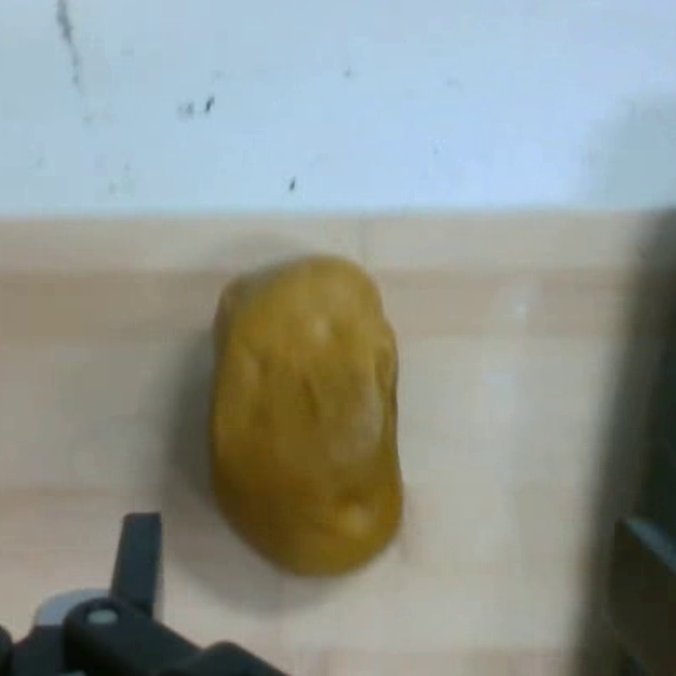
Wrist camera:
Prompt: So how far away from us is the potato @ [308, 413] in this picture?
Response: Around 27.2 cm.

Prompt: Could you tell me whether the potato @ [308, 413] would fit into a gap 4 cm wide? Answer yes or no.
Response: no

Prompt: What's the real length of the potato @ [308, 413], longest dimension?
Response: It comes to about 9.1 cm.

